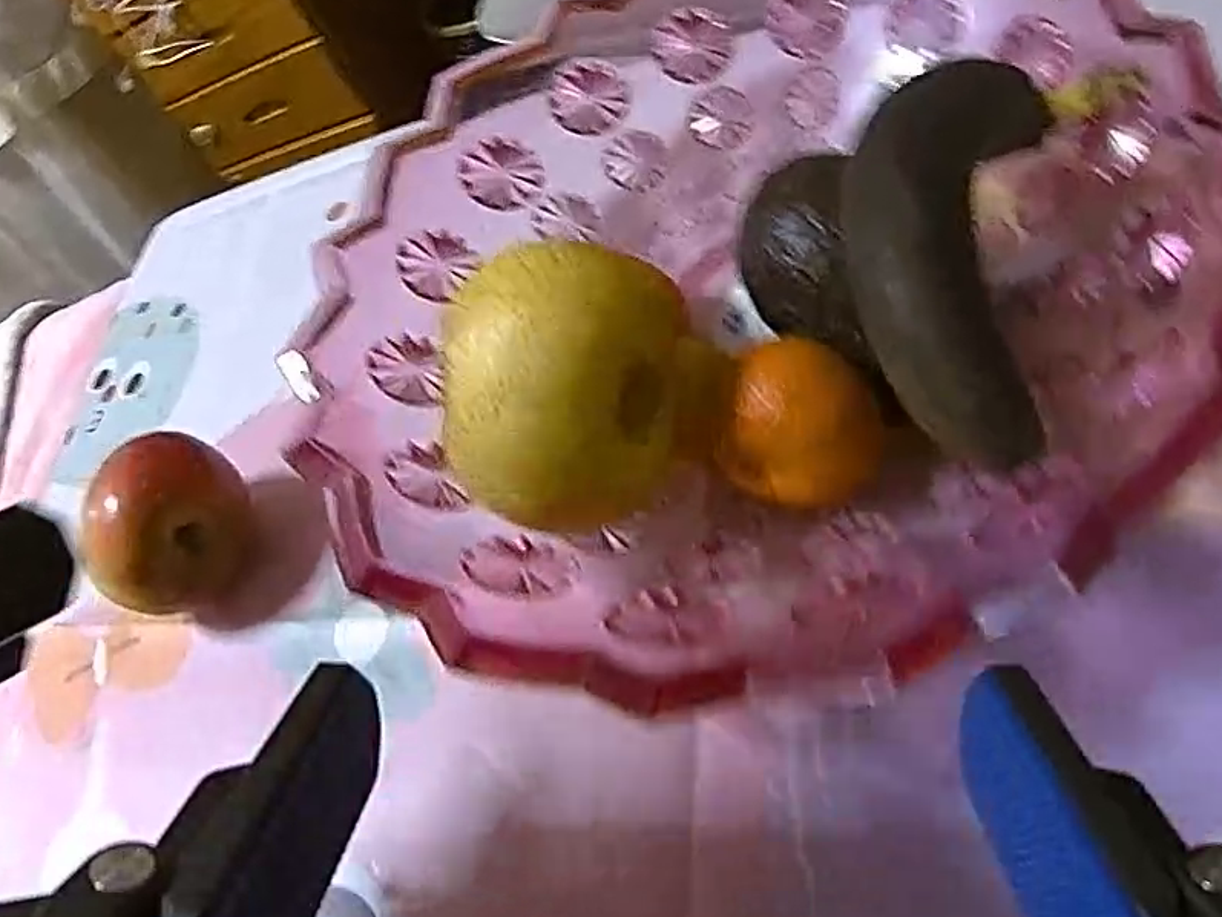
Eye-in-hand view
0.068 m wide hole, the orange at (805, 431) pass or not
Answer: Yes.
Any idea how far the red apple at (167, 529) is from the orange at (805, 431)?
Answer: That's roughly 0.214 m.
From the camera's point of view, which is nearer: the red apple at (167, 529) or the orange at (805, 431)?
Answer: The orange is nearer the lens.
